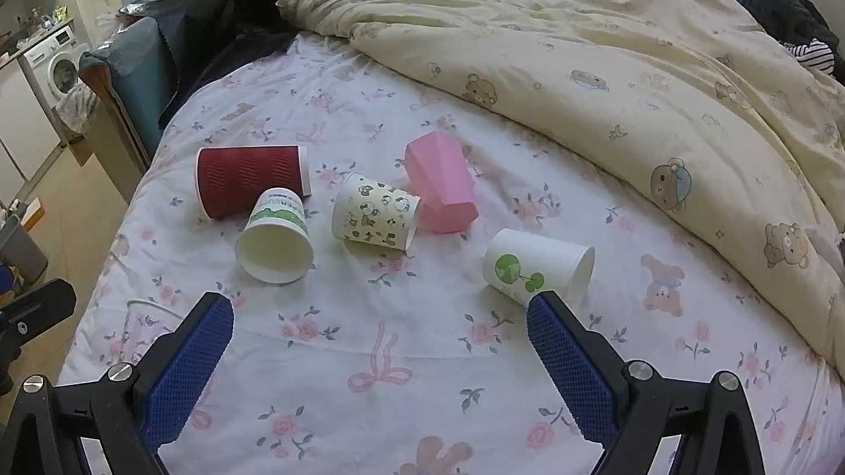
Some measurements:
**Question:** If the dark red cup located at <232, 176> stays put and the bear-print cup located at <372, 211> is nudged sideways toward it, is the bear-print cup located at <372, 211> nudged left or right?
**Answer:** left

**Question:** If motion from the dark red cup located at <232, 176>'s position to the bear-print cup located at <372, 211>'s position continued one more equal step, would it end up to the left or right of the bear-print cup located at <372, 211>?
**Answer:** right

